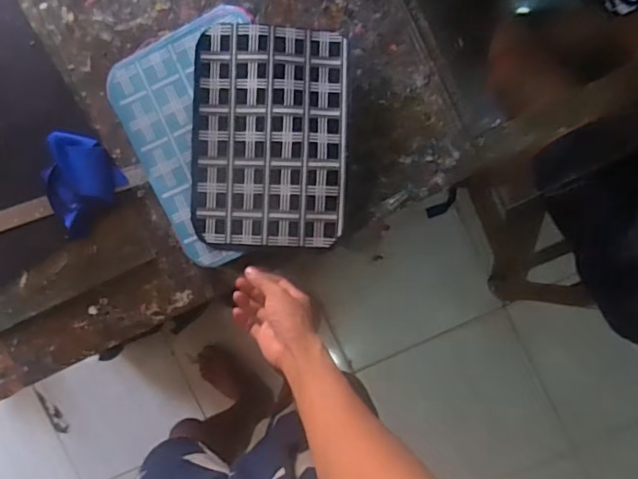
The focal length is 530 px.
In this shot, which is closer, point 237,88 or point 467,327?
point 237,88

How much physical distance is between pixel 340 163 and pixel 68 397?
1.20m

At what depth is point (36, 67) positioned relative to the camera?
0.67m

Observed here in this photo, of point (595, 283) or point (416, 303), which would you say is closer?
point (595, 283)

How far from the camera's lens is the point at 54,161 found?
66.3 centimetres

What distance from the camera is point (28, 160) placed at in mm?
680

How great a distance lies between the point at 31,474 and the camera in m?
1.43

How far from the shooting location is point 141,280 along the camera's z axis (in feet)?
2.34

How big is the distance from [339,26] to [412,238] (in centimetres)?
80.6

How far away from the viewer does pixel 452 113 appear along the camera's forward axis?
2.424 feet

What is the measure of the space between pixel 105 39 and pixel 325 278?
86.8 centimetres

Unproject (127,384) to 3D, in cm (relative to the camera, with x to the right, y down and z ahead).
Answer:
(-54.3, 41.3, 142.1)

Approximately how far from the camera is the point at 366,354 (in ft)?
4.76

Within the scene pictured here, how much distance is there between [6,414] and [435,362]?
4.064ft

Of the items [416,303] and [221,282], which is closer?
[221,282]

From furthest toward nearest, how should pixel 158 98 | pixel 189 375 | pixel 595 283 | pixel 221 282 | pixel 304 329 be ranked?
pixel 189 375
pixel 595 283
pixel 221 282
pixel 158 98
pixel 304 329

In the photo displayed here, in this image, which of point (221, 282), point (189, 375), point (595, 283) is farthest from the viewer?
point (189, 375)

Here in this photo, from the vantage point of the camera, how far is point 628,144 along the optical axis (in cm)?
79.8

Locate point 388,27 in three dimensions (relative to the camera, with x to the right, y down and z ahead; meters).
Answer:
(0.085, -0.276, 0.718)

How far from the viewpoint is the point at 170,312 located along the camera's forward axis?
721 millimetres

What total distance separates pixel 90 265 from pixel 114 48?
0.988ft

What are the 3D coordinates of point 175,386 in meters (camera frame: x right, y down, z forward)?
(-0.399, 0.406, 1.405)

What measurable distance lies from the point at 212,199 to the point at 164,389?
949 mm
